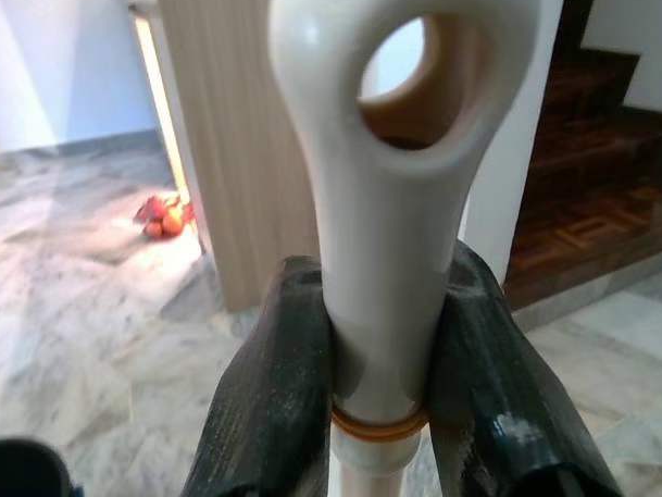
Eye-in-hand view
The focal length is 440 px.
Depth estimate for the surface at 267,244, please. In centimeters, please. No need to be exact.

The surface at 267,244 lies at roughly 124cm from the camera.

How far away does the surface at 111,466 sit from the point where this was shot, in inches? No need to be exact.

The camera is separated from the surface at 111,466 by 36in.

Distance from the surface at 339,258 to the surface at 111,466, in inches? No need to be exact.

The actual distance between the surface at 111,466 and the surface at 339,258 is close to 42in.

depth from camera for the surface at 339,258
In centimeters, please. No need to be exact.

The estimated depth of the surface at 339,258 from the camera is 7cm.

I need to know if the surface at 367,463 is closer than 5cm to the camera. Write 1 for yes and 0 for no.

0

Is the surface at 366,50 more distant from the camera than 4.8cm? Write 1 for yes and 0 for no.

1

